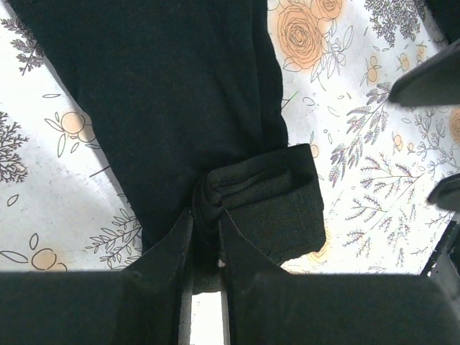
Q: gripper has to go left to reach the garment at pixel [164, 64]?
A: yes
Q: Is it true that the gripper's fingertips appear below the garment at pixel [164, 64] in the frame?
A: Yes.
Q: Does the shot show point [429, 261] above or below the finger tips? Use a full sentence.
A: Point [429, 261] appears below the finger tips in the shot.
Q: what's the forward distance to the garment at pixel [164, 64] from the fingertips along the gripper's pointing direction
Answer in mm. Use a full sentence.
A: The garment at pixel [164, 64] lies ahead of the gripper tips, along the gripper axis, by 49 millimetres.
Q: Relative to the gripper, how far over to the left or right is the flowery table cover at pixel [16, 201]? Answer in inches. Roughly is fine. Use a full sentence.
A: The lateral move that lines the hand up with the flowery table cover at pixel [16, 201] is 3 inches to the left.
